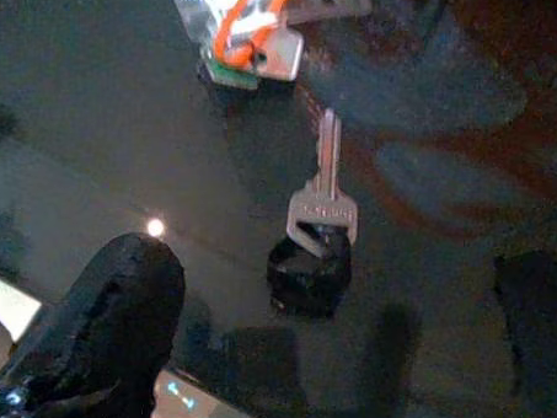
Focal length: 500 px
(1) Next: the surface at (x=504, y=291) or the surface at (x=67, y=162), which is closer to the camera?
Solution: surface at (x=504, y=291)
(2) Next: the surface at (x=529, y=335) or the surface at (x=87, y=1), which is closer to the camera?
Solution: surface at (x=529, y=335)
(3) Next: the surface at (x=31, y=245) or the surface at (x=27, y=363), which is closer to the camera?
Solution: surface at (x=27, y=363)
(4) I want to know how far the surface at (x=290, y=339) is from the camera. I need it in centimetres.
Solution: 14.6
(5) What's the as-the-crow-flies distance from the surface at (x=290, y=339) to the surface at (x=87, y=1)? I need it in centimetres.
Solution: 12.8
